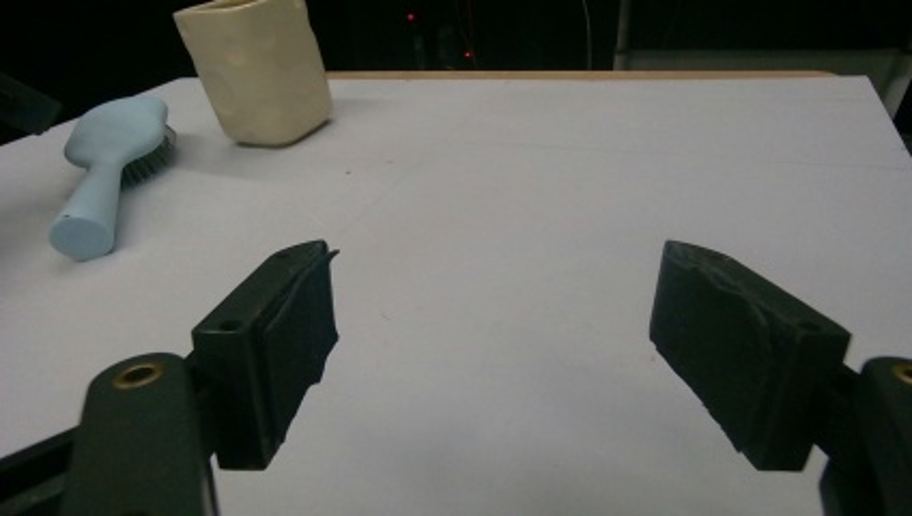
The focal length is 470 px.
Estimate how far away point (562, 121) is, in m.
0.360
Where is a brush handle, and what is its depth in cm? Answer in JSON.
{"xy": [84, 226], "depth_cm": 26.7}
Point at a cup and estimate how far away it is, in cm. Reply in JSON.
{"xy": [248, 37], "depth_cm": 33.8}
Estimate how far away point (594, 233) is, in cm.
23.7
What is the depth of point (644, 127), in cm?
33.1
